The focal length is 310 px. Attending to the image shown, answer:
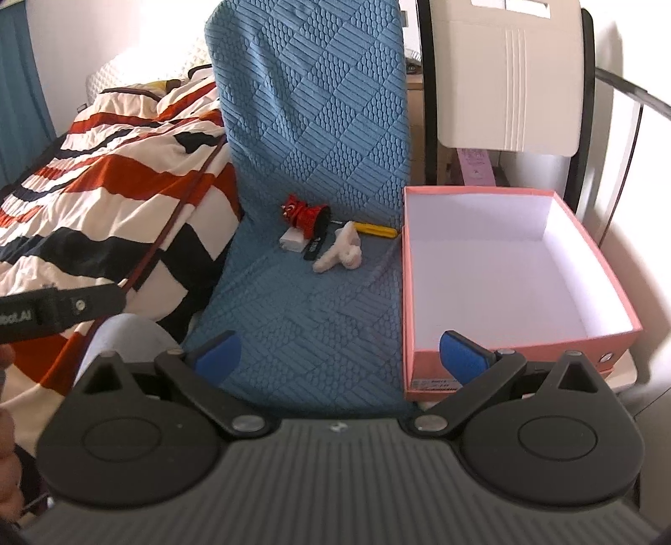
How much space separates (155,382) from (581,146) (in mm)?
667

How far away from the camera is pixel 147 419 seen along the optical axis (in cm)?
5.0

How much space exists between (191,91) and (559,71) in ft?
3.874

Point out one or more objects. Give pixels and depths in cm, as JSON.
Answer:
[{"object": "red toy", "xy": [306, 216], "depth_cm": 57.7}, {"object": "empty pink box", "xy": [503, 268], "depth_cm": 49.6}, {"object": "white folded chair", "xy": [503, 76], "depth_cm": 39.5}]

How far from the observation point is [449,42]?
38.3 centimetres

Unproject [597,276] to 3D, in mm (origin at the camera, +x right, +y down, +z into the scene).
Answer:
(376, 25, 332)

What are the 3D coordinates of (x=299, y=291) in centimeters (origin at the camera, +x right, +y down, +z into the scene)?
(-7.0, 5.3, 52.2)

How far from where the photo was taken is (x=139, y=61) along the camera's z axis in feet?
3.883

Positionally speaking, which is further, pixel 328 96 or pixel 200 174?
pixel 200 174

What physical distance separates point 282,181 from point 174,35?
53.35 inches

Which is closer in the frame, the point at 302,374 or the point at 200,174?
the point at 302,374

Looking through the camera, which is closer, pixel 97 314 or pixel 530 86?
pixel 97 314

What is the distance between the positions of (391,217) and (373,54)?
31.1 cm

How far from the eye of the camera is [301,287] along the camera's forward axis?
20.73 inches

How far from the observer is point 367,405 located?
35.6 centimetres

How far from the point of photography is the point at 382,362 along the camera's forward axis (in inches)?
15.65

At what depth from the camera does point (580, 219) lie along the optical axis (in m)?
0.557

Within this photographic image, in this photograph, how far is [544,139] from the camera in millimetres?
438
